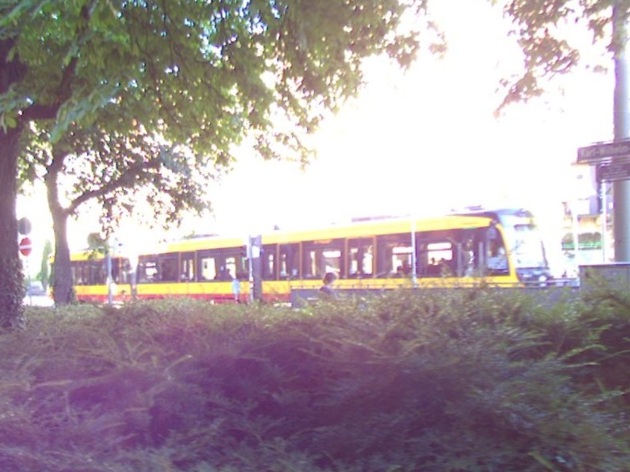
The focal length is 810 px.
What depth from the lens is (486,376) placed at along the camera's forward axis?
14.8ft

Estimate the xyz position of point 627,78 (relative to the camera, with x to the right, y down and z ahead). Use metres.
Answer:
(4.16, -2.04, 11.76)

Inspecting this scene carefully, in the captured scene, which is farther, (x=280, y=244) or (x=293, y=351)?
(x=280, y=244)

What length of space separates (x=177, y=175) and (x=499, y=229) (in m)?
12.3

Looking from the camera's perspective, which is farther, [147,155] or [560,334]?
[147,155]

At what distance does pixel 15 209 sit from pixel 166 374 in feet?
29.7

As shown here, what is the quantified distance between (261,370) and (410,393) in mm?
1028

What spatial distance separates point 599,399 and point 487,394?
0.58m

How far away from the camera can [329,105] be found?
982cm

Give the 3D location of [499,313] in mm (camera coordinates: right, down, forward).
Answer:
(1236, 523, 5744)

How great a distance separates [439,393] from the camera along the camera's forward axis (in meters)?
4.48

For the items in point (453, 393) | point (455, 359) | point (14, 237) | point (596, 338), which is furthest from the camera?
point (14, 237)

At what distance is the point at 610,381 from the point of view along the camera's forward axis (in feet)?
18.8

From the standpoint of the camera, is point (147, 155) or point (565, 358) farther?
point (147, 155)

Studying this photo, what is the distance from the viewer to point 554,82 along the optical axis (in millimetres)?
8761

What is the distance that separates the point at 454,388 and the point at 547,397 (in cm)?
51

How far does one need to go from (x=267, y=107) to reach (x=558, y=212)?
45.2 metres

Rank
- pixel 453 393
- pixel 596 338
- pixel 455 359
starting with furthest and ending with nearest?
pixel 596 338, pixel 455 359, pixel 453 393

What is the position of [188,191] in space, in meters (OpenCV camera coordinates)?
(-3.75, -1.25, 23.48)

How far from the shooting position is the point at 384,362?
4.76 metres

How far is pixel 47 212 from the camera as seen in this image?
79.2 feet

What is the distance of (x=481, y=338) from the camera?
18.2 ft

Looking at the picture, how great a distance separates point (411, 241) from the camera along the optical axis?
26.2 meters
